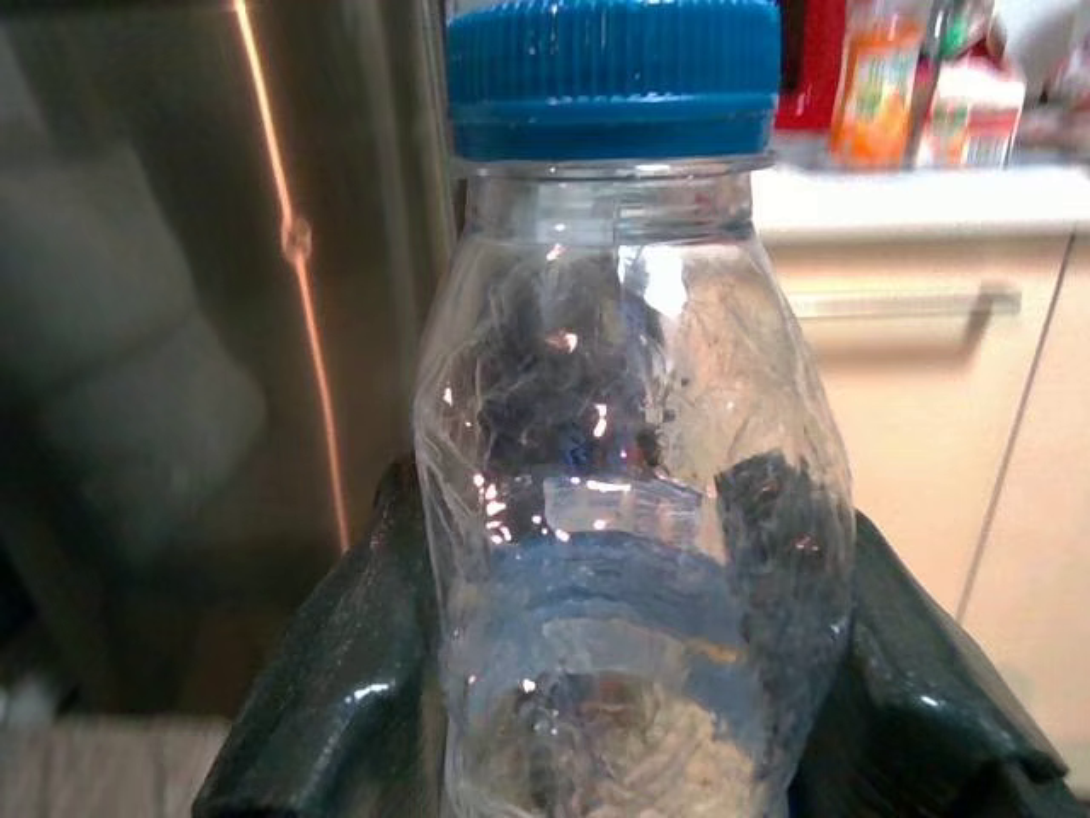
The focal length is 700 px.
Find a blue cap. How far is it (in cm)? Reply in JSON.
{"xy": [557, 80], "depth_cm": 5.9}
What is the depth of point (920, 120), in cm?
55.9
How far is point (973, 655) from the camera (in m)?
0.06
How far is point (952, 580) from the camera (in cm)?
71.2
